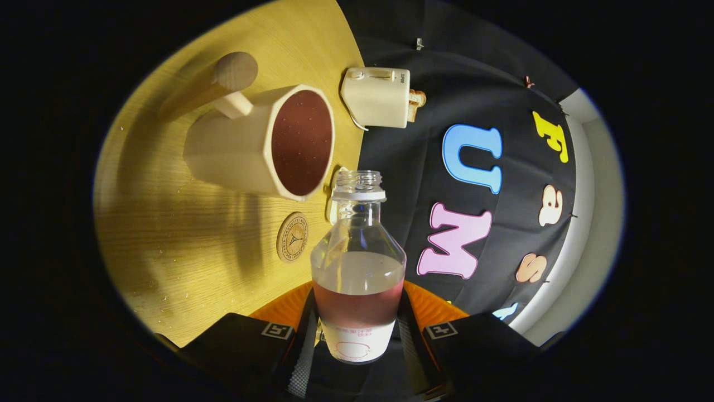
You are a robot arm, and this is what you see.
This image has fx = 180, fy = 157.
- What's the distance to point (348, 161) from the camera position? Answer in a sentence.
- I'd say 55.5 centimetres.
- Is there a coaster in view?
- yes
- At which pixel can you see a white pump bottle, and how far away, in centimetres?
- I can't answer that: there isn't a white pump bottle in the photo.
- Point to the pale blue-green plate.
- I can't answer that: there isn't a pale blue-green plate in the photo.
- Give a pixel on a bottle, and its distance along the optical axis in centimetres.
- (358, 263), 9.5 centimetres
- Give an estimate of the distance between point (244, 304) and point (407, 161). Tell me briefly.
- Straight line: 73.4 centimetres.
